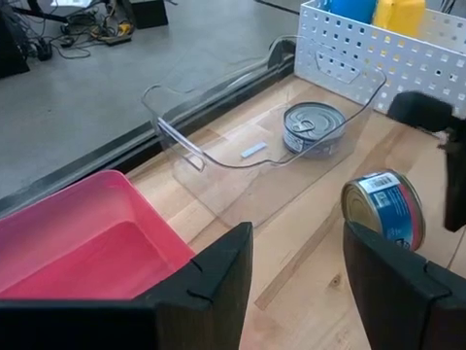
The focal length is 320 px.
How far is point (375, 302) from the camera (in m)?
0.081
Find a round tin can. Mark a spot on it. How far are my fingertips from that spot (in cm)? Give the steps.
Where the fingertips would meet: at (300, 233), depth ≈ 11.0 cm
Round tin can: at (380, 199), depth ≈ 27.4 cm
Ahead = object depth − fingertip depth = 27.4 − 11.0 = 16.4 cm
Right of the fingertips ≈ 8.4 cm
Down from the fingertips ≈ 0.0 cm
Straight-line distance = √(ahead² + right² + down²) = √(16.4² + 8.4² + 0.0²) = 18.4 cm
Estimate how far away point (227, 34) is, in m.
2.793
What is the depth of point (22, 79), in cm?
211.7
